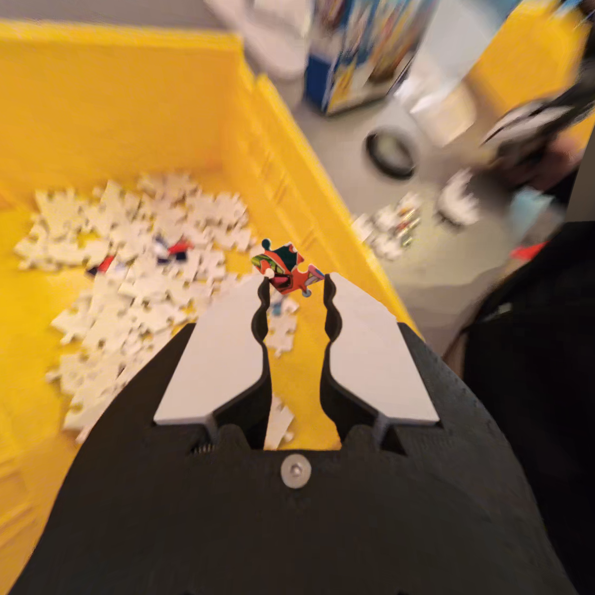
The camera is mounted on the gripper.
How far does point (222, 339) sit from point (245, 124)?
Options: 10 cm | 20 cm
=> 20 cm
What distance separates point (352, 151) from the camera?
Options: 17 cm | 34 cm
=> 34 cm
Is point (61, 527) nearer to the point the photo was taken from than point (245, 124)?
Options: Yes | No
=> Yes
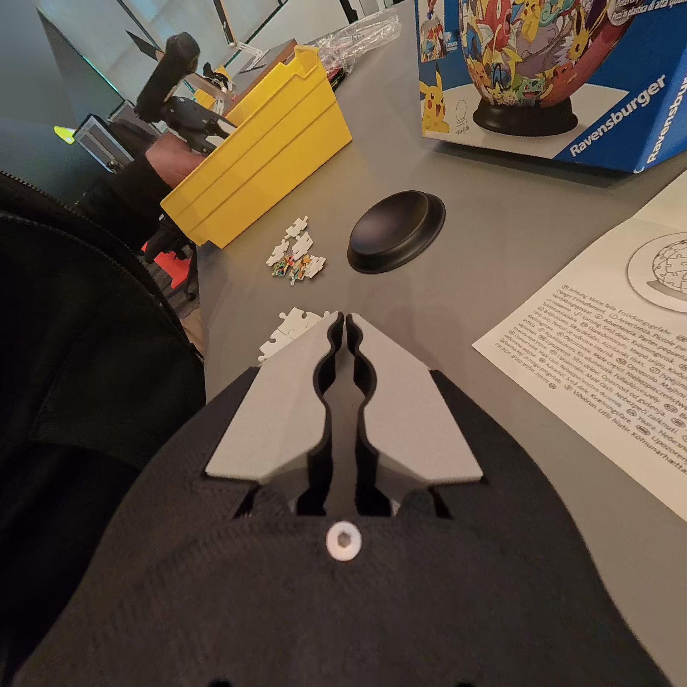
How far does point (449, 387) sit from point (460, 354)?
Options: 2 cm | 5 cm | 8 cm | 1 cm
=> 8 cm
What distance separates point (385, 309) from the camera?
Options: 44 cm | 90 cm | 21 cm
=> 21 cm
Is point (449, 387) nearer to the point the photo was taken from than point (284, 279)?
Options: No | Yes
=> Yes
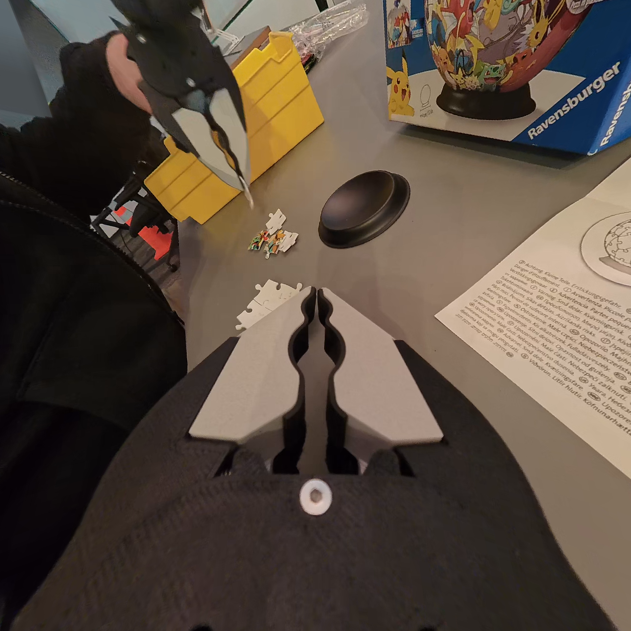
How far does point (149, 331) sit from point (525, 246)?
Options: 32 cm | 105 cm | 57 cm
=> 32 cm
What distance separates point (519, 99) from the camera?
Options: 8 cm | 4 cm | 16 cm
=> 16 cm
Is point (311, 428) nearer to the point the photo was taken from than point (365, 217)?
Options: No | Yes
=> Yes
